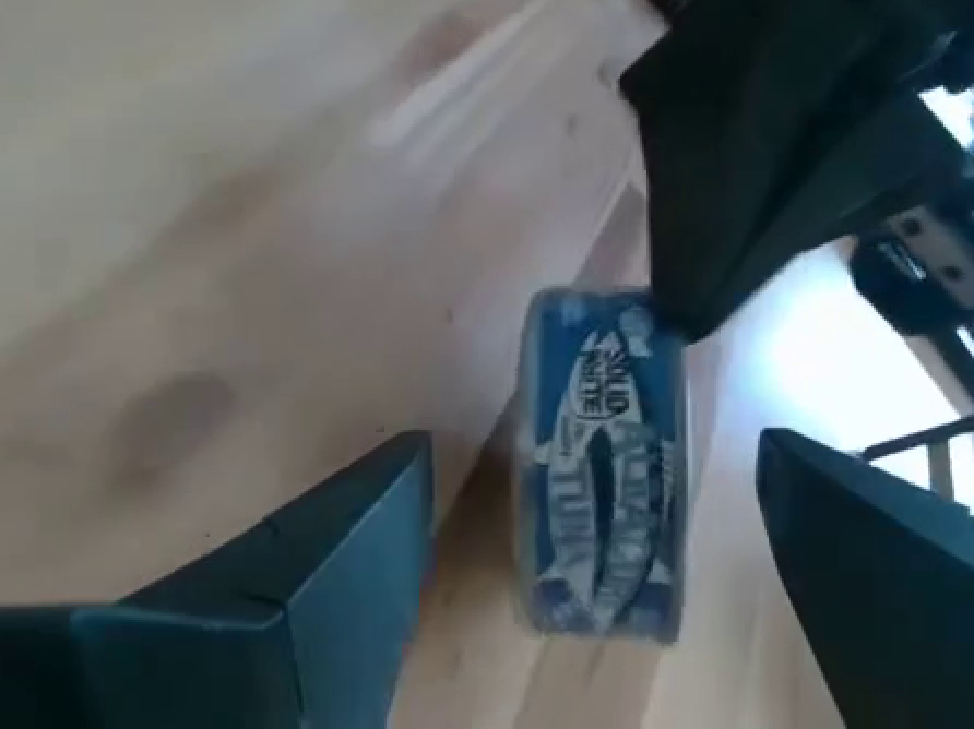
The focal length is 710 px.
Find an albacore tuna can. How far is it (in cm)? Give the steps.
Position in the image: (603, 404)
Opposite edges: (601, 293), (601, 634)
Span in pixels = 634 - 293 = 341 px
True span ≈ 6.6 cm
Distance = focal length * true span / span in pixels = 710 * 6.6 / 341 = 13.7 cm
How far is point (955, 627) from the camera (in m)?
0.064
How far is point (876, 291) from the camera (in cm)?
22.5
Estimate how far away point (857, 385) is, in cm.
42.3
